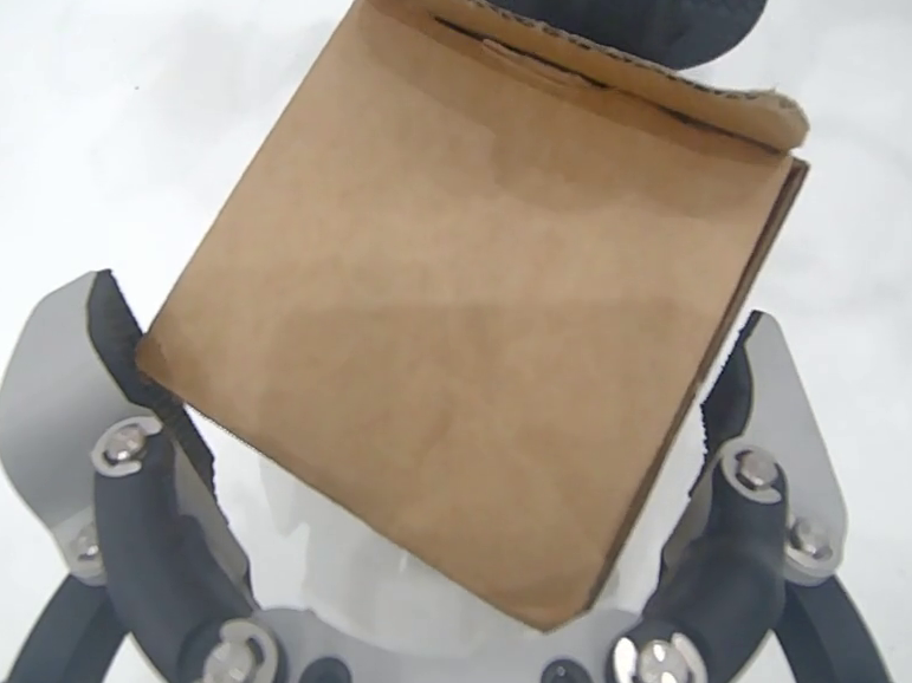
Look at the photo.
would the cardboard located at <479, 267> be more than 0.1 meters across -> no
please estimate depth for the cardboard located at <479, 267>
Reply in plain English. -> About 0.088 meters.
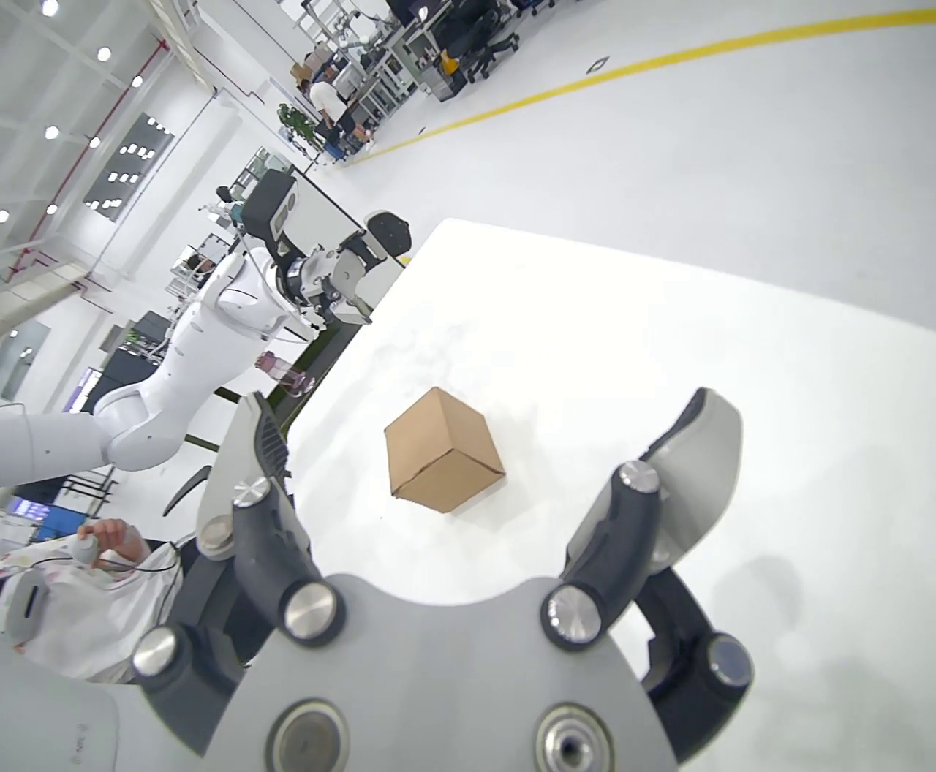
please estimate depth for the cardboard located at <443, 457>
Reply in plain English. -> About 0.305 meters.
